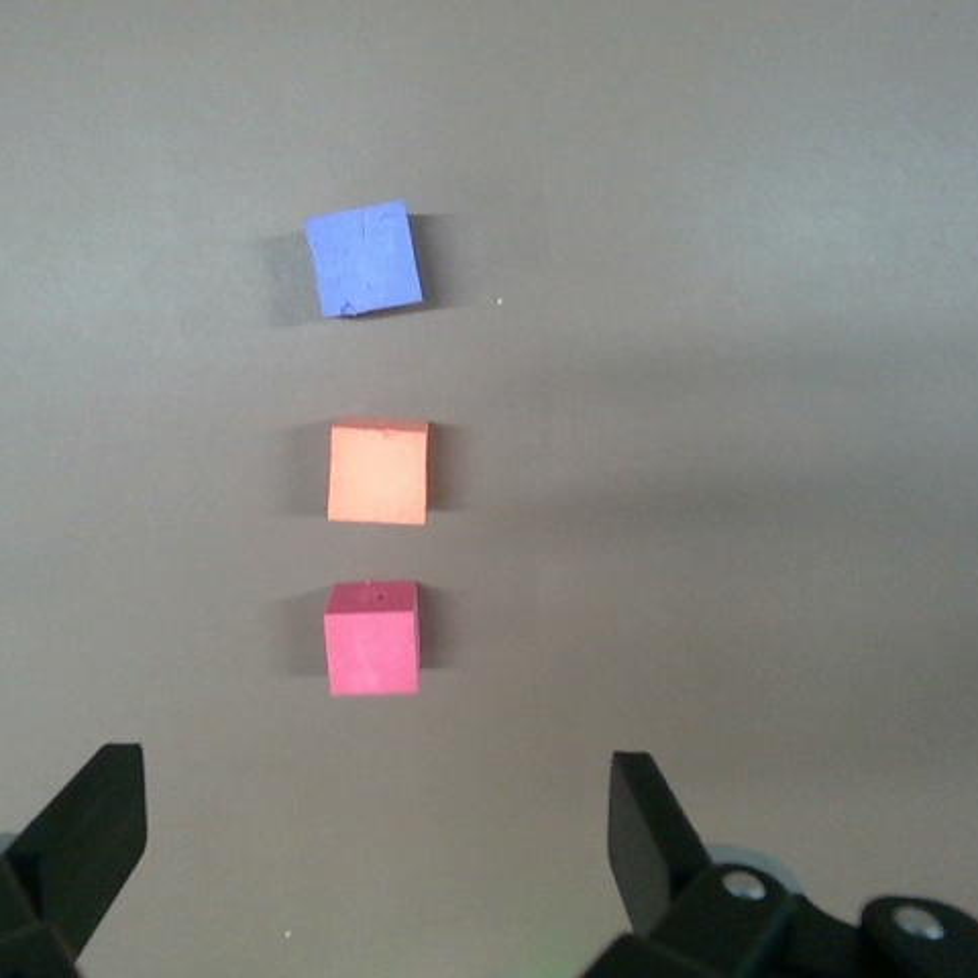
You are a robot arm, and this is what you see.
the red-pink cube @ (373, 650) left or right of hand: left
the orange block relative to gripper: left by 0.9 inches, then up by 2.3 inches, then forward by 13.4 inches
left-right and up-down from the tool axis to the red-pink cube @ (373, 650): left by 1.1 inches, then down by 2.9 inches
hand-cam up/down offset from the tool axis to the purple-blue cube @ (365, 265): up by 6.8 inches
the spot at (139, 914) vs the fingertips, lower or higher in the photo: lower
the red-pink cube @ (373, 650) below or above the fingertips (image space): above
